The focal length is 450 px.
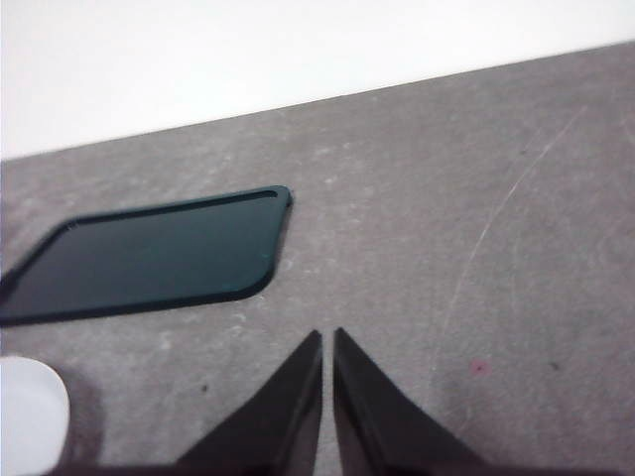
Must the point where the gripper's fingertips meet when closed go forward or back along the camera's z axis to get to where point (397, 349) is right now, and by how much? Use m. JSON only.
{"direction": "forward", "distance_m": 0.139}

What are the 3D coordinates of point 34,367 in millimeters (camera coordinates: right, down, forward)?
(-189, 85, 291)

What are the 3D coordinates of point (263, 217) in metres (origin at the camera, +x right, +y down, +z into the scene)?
(-0.058, -0.018, 0.417)

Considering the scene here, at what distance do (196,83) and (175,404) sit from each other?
0.551 meters

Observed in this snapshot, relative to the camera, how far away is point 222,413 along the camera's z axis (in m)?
0.252

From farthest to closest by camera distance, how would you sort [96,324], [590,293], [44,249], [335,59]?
[335,59]
[44,249]
[96,324]
[590,293]

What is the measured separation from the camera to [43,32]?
65.7 cm

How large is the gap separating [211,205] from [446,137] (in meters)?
0.262

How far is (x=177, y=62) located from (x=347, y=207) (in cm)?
42.9

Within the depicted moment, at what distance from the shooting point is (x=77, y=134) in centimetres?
74.3

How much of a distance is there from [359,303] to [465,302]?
0.068 m

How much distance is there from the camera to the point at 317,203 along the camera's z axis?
1.398ft

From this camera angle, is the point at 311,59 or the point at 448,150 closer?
the point at 448,150

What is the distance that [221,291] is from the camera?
0.334m

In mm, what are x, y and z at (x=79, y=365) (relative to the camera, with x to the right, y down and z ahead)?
(-169, 89, 310)

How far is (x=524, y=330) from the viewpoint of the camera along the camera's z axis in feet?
0.835

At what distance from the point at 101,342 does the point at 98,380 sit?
0.038 m

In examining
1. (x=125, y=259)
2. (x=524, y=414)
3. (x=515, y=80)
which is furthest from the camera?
(x=515, y=80)

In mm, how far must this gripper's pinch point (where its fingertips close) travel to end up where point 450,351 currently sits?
151

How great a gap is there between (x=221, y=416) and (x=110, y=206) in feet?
1.170

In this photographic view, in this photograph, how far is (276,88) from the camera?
0.687 m

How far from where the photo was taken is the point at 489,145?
0.450 meters

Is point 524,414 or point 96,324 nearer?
point 524,414

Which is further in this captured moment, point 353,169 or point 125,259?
point 353,169

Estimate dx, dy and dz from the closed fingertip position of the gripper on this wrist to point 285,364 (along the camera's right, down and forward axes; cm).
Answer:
(-1.0, -0.1, -2.3)

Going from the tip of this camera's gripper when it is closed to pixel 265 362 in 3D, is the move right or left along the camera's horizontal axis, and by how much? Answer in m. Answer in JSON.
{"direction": "left", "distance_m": 0.038}

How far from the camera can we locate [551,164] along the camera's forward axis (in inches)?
15.59
